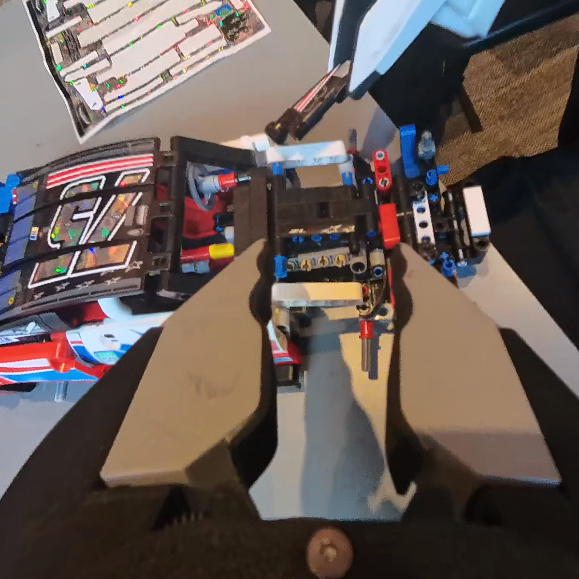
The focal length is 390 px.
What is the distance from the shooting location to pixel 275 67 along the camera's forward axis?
270mm

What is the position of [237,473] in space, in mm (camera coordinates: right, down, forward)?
(-8, 32, 71)

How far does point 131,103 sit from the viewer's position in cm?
29.4

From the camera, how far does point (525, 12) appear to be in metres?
0.239

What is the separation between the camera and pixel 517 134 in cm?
91.1

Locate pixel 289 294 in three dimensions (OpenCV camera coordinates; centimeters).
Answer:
(0.2, 0.1, 16.6)

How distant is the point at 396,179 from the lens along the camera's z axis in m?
0.184

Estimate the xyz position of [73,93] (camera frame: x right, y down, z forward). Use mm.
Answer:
(-160, -149, 314)

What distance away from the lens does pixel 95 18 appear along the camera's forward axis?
1.114 feet

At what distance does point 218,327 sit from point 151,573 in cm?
5.2

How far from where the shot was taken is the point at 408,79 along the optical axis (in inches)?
28.15

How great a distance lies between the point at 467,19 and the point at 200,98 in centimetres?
18.5

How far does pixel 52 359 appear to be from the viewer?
187 millimetres

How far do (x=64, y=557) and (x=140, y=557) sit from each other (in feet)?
0.042

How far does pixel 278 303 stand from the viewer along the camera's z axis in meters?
0.168
